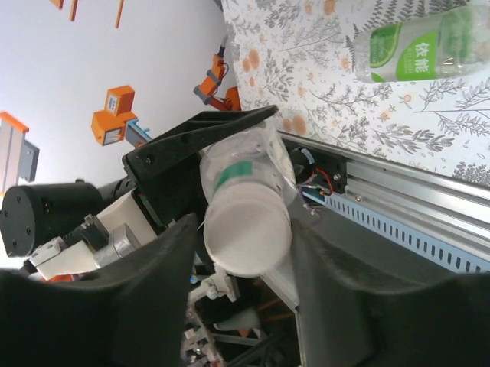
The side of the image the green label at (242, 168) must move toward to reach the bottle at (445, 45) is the right.
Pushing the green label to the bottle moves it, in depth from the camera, farther
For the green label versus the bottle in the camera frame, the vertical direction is down.
